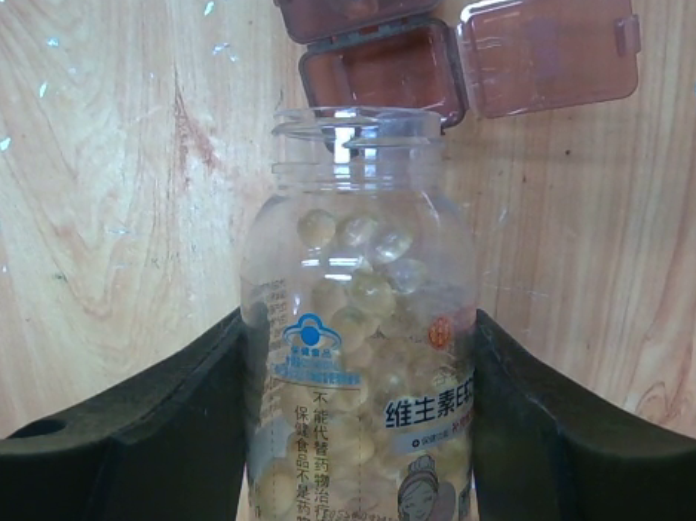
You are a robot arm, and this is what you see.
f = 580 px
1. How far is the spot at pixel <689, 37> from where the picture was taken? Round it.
15 cm.
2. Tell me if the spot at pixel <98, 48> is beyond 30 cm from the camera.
No.
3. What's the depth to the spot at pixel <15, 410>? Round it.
21 cm.
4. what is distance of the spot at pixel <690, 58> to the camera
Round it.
16 cm.
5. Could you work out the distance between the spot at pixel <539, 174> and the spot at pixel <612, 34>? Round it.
6 cm.
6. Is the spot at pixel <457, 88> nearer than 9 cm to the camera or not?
No.
